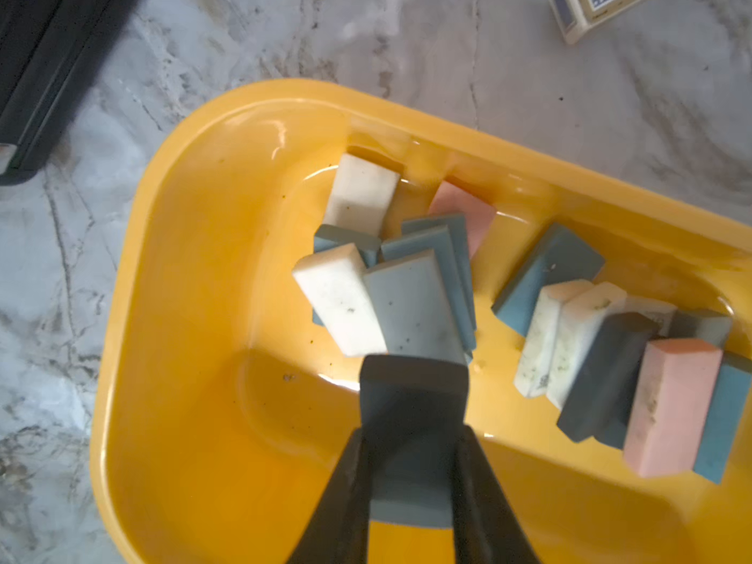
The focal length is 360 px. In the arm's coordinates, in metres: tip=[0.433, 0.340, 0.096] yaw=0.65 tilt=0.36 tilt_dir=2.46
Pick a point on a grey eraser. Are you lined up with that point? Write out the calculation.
Grey eraser: at (413, 388)
Going straight down, the gripper lands at: (415, 446)
Gap right in the image ≈ 0.001 m
Gap up in the image ≈ 0.022 m
Image right, in the arm's axes = (cos(yaw), sin(yaw)) = (cos(0.65), sin(0.65)) = (0.796, 0.605)
Image up, in the arm's axes = (-sin(yaw), cos(yaw)) = (-0.605, 0.796)
Move = gap right × image right + gap up × image up = 0.001 × (0.796, 0.605) + 0.022 × (-0.605, 0.796) = (-0.013, 0.018) m
New position = tip + move = (0.433, 0.340) + (-0.013, 0.018) = (0.420, 0.358) m
Distance to move = √((-0.013)² + 0.018²) = 0.022 m
Lined up (within 0.02 m)? 0.022 ≥ 0.02, so no
